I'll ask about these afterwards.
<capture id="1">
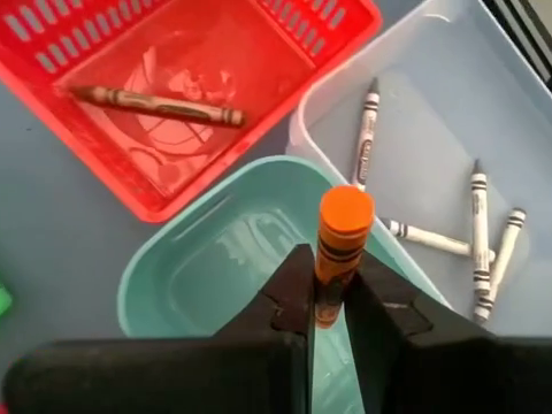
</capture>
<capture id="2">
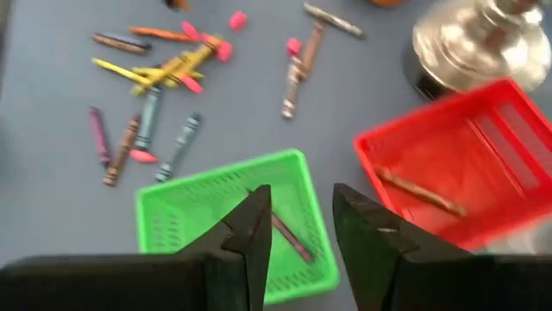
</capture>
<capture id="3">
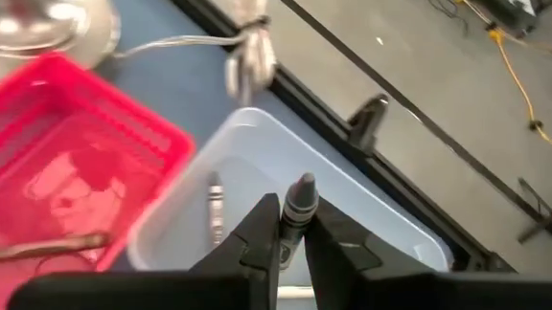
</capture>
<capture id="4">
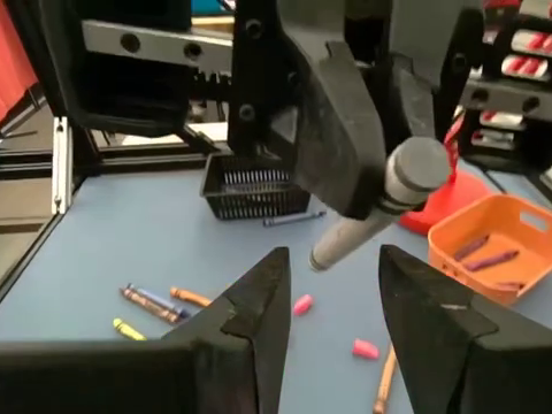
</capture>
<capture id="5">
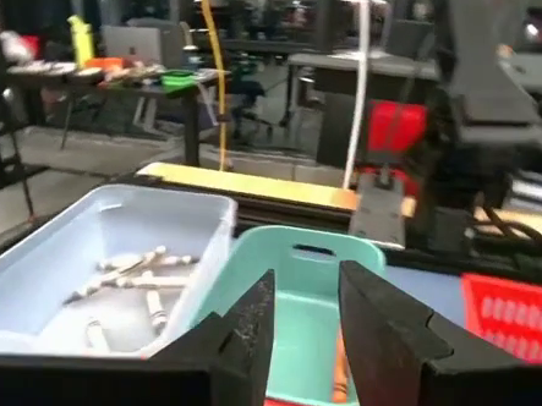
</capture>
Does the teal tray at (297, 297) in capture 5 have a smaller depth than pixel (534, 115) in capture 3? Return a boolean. True
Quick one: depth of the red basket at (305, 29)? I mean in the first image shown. 21.9 centimeters.
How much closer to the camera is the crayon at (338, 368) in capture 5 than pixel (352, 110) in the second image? 5.9 centimeters.
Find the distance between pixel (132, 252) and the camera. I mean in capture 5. 35.9 centimeters.
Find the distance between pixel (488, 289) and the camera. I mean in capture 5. 26.5 centimeters.
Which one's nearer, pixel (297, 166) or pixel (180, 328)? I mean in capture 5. Pixel (180, 328).
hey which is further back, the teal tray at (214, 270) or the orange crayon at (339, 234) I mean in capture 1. The teal tray.
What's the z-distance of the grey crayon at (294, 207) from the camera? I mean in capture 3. 8.7 centimeters.
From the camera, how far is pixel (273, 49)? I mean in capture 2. 35.1 centimeters.
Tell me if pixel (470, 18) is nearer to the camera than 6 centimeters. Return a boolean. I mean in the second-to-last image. False
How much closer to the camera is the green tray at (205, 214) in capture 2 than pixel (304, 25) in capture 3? 123.4 centimeters.
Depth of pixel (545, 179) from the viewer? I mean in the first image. 22.2 centimeters.
